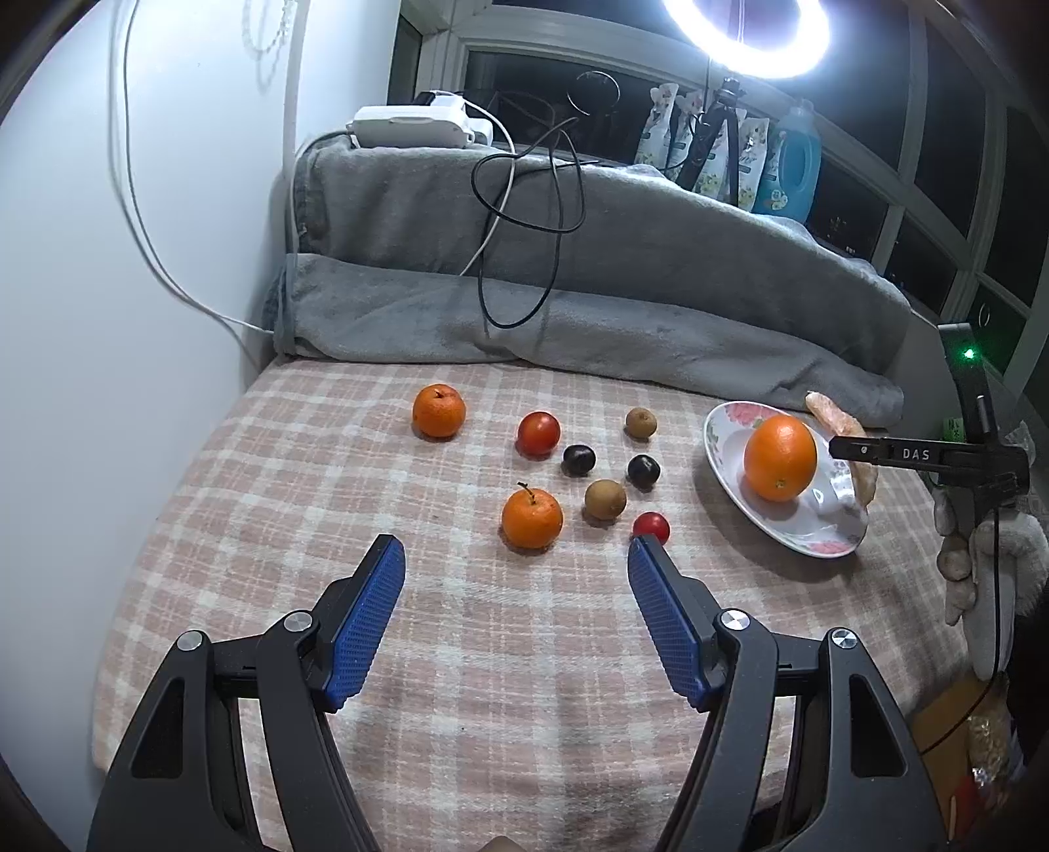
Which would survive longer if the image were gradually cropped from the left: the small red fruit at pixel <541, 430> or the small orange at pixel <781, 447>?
the small orange
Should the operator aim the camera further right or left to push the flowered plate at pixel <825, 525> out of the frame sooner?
left
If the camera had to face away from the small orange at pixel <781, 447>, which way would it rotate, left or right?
left
